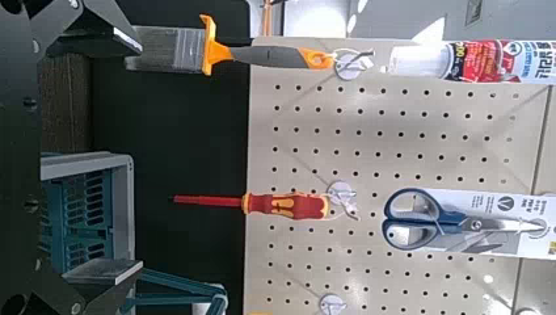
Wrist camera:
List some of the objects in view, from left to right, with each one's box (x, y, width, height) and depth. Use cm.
- teal plastic basket: [38, 169, 76, 104], 31.8 cm
- orange gray paintbrush: [125, 14, 209, 62], 31.9 cm
- red screwdriver: [172, 193, 157, 27], 33.2 cm
- beige pegboard: [244, 38, 303, 277], 39.5 cm
- blue scissors: [383, 188, 161, 63], 32.3 cm
- red white spray can: [387, 39, 169, 45], 28.6 cm

